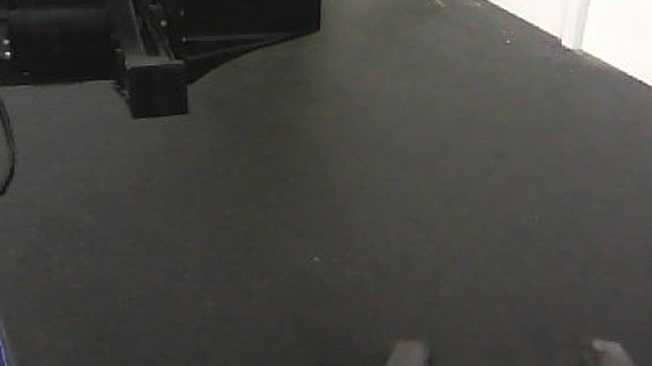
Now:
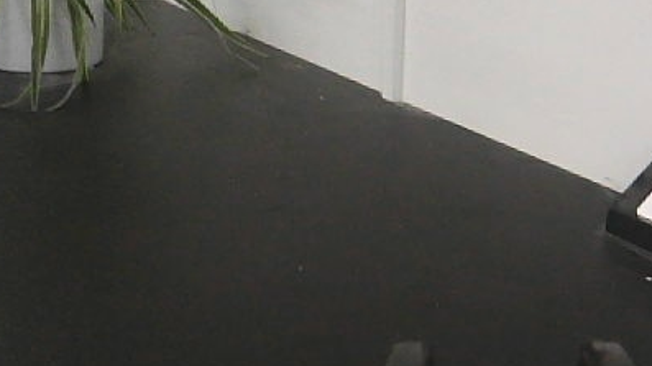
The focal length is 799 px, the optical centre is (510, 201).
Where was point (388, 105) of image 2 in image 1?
[567, 53]
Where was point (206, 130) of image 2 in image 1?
[416, 69]
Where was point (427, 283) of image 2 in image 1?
[647, 242]
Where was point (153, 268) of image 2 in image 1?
[415, 205]
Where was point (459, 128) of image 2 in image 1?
[640, 84]
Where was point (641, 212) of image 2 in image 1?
out of view
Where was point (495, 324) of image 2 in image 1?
out of view
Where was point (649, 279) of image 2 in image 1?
out of view
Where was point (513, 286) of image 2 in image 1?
out of view
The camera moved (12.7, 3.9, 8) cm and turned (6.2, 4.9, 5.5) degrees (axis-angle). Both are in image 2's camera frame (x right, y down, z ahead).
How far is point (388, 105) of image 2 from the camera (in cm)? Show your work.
Same point in image 1: (567, 53)
Lens distortion: small
Corrected for the turn = (567, 53) rotated by (-6.2, -4.9, -5.5) degrees = (488, 140)
Disparity in x = 488 - 388 = 100 px
Pixels from centre = 488 - 510 = -22 px
Depth = (focal length × move right - pixels from centre × move ahead) / disparity = (799 × 12.7 - (-22) × 8) / 100 = (10147.3 - (-176)) / 100 = 10323.3 / 100 = 103.2 cm
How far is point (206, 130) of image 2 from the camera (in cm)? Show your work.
Same point in image 1: (416, 69)
Lens distortion: small
Corrected for the turn = (416, 69) rotated by (-6.2, -4.9, -5.5) degrees = (339, 168)
Disparity in x = 339 - 206 = 133 px
Pixels from centre = 339 - 510 = -171 px
Depth = (focal length × move right - pixels from centre × move ahead) / disparity = (799 × 12.7 - (-171) × 8) / 133 = (10147.3 - (-1368)) / 133 = 11515.3 / 133 = 86.6 cm
